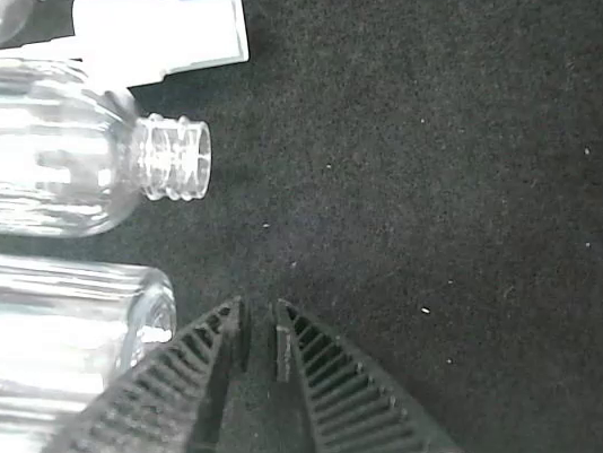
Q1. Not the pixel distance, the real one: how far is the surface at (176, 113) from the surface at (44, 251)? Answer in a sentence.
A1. A string stretched from the surface at (176, 113) to the surface at (44, 251) would measure 2.1 inches.

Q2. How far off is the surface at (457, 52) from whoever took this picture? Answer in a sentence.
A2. The camera sees the surface at (457, 52) at a depth of 5.6 inches.

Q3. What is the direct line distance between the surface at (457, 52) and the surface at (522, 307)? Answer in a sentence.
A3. The surface at (522, 307) lies at a distance from the surface at (457, 52) of about 2.8 inches.

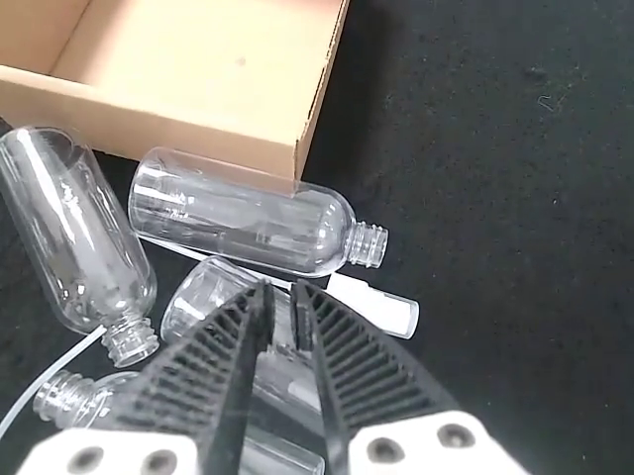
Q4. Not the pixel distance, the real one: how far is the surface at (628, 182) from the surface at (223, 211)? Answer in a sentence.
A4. A string stretched from the surface at (628, 182) to the surface at (223, 211) would measure 8.3 inches.

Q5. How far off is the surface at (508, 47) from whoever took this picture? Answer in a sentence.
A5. The camera sees the surface at (508, 47) at a depth of 10.5 inches.

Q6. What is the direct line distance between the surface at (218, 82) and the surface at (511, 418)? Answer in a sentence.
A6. The surface at (511, 418) lies at a distance from the surface at (218, 82) of about 8.8 inches.

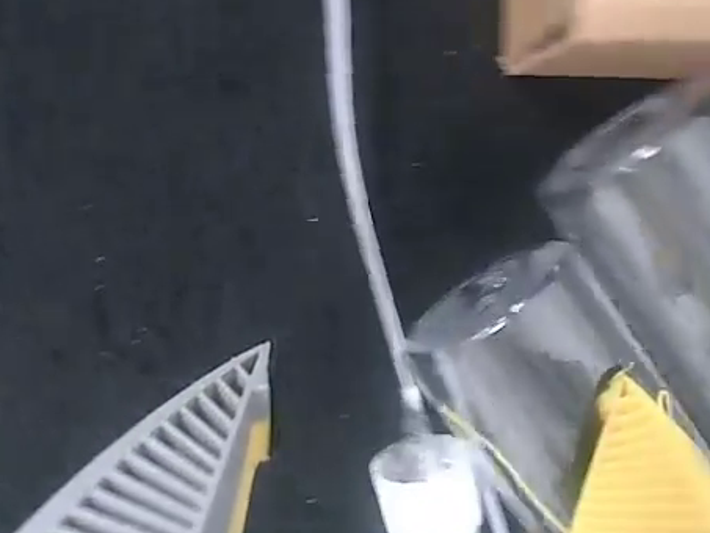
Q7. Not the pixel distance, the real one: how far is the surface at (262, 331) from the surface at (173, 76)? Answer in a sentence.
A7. A string stretched from the surface at (262, 331) to the surface at (173, 76) would measure 2.5 inches.

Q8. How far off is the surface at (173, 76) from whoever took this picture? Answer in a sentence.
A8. The camera sees the surface at (173, 76) at a depth of 6.5 inches.

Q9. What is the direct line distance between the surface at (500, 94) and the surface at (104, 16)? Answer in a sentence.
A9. The surface at (104, 16) lies at a distance from the surface at (500, 94) of about 3.6 inches.

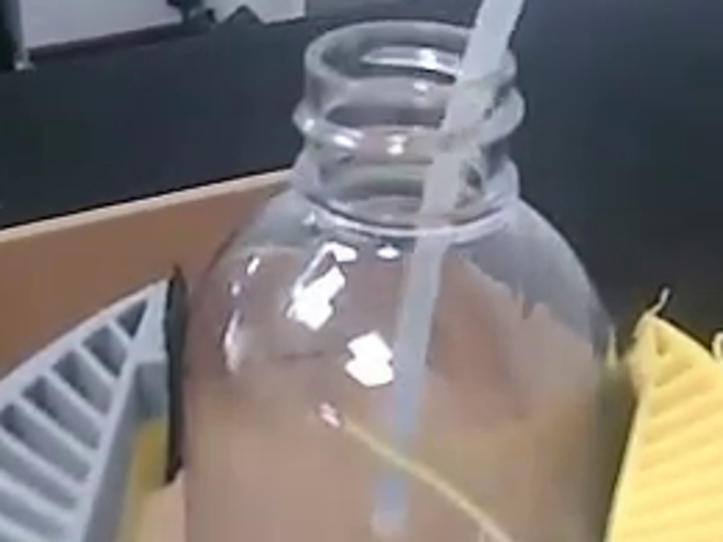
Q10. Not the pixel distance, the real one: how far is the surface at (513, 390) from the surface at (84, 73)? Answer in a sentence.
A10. A string stretched from the surface at (513, 390) to the surface at (84, 73) would measure 16.0 inches.

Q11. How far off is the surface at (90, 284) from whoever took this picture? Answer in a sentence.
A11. The camera sees the surface at (90, 284) at a depth of 11.9 inches.

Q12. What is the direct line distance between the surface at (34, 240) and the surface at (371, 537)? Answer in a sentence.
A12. The surface at (371, 537) lies at a distance from the surface at (34, 240) of about 7.7 inches.

